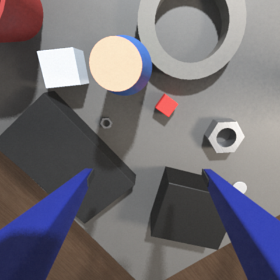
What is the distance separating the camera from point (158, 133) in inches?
10.74

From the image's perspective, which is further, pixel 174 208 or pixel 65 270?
pixel 65 270

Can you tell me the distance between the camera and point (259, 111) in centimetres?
25.9

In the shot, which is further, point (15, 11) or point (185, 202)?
point (185, 202)

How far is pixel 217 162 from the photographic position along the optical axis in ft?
0.927

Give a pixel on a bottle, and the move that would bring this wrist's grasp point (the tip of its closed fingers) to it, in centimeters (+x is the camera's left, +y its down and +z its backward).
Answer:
(121, 65), offset (1.7, -6.6, 2.9)

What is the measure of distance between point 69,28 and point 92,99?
3.15 inches

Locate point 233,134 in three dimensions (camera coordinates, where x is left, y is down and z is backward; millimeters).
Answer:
(-117, -7, -260)

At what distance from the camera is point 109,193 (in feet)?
0.882

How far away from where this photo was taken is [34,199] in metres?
1.140

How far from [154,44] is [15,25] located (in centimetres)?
12.5

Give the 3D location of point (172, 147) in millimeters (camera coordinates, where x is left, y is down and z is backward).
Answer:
(-42, 10, -278)

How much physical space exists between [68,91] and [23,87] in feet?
0.172

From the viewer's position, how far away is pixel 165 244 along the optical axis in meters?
0.326

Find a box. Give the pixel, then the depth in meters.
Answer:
[65,153], 0.255 meters

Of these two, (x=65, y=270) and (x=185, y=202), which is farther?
(x=65, y=270)

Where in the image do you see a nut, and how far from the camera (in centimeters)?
(104, 124), 26.8 centimeters

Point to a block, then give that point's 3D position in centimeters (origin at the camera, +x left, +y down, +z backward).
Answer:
(166, 105), at (-3.1, -4.0, -24.3)

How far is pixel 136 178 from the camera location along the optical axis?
0.963ft

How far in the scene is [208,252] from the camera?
0.329 metres

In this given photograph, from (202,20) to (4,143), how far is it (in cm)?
26.3
